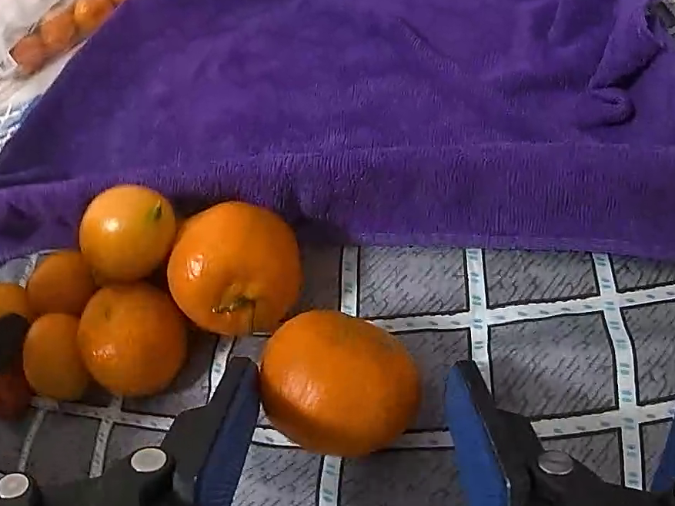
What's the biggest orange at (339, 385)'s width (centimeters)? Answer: 4.1
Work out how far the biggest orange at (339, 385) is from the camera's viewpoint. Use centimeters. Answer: 10.4
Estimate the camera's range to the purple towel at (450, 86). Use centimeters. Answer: 19.5
